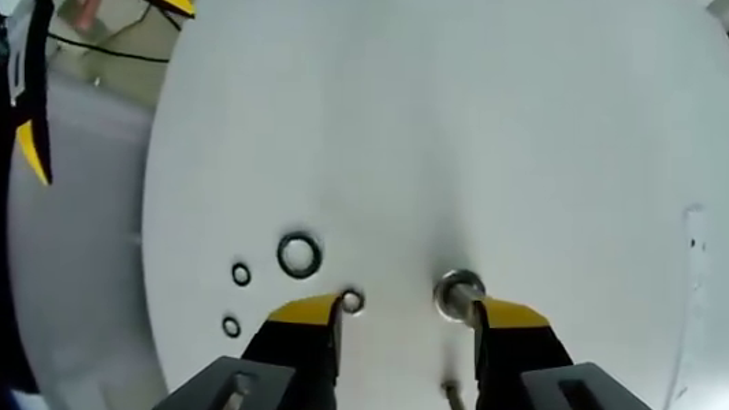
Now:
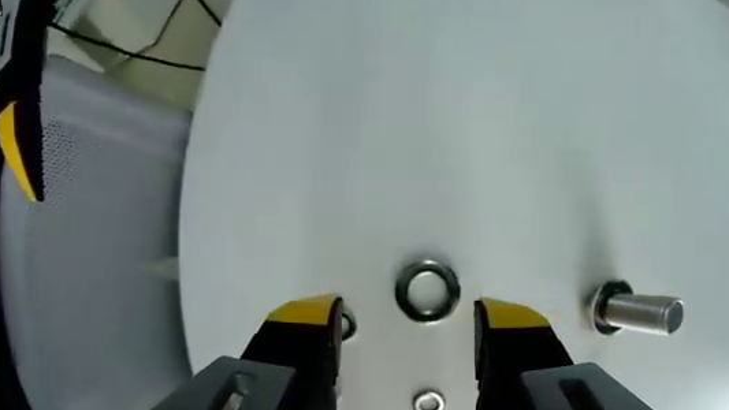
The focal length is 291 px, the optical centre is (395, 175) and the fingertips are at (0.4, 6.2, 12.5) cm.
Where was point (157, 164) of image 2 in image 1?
[125, 148]
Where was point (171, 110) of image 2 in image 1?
[136, 105]
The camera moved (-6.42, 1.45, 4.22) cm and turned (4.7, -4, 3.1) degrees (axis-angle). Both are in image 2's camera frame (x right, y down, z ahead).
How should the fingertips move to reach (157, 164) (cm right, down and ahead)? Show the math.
Same point in image 1: (125, 148)
Lens distortion: too large to triangulate
Depth: about 17.5 cm
Right of the camera: about -19.0 cm
Down from the camera: about -0.9 cm
Offset = (right, down, depth) - fingertips = (-19.0, -0.9, 17.5) - (0.4, 6.2, 12.5) = (-19.4, -7.1, 5.0) cm
Is that point where the fingertips would close? no
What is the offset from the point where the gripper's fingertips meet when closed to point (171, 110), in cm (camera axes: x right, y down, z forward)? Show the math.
Same point in image 1: (136, 105)
Lens distortion: too large to triangulate
Depth: about 18.6 cm
Right of the camera: about -18.8 cm
Down from the camera: about -5.5 cm
Offset = (right, down, depth) - fingertips = (-18.8, -5.5, 18.6) - (0.4, 6.2, 12.5) = (-19.2, -11.7, 6.1) cm
Is that point where the fingertips would close? no
